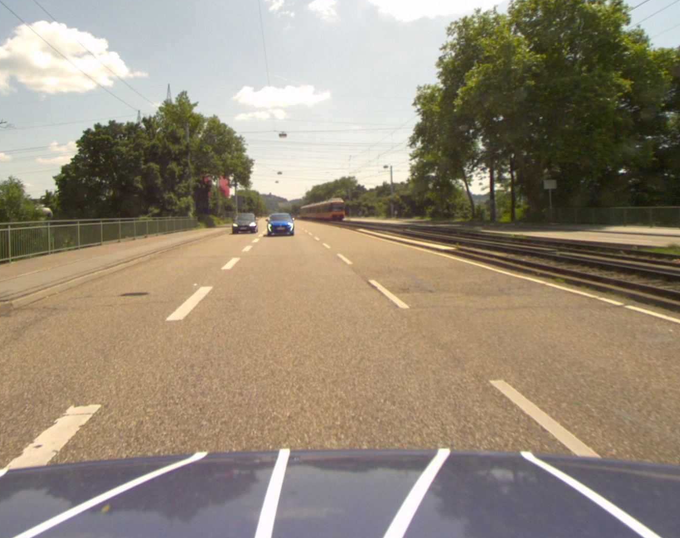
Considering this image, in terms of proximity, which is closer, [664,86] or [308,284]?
[308,284]

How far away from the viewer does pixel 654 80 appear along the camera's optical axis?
36.5 m

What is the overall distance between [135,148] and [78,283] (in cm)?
3588

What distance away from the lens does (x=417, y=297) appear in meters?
9.23

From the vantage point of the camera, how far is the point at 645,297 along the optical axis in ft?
33.2

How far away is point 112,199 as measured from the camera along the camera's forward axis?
4792 cm

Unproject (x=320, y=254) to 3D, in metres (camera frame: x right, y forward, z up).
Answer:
(-0.90, 18.09, 0.61)

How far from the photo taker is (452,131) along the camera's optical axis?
42.1 meters

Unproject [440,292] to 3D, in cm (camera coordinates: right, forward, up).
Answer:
(189, 973, -42)

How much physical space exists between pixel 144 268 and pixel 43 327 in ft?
23.1

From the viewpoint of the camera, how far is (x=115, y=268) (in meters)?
12.8

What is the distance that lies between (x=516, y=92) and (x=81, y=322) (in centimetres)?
3543

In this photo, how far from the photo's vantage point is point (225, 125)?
5201cm

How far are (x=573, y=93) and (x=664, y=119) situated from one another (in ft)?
57.2

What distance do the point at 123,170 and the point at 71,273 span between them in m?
33.0

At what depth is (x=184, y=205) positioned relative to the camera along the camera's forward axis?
41499mm

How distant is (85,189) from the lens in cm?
4180

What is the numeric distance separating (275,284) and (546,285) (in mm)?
5521

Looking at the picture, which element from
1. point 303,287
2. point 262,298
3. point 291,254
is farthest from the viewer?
point 291,254

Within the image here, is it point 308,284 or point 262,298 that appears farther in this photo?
point 308,284

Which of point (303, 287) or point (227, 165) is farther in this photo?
point (227, 165)

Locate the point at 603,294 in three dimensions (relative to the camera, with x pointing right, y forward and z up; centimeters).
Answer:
(505, 1010, -42)

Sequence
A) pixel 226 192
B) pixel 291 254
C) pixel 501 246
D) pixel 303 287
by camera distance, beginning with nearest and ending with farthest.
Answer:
pixel 303 287, pixel 291 254, pixel 501 246, pixel 226 192
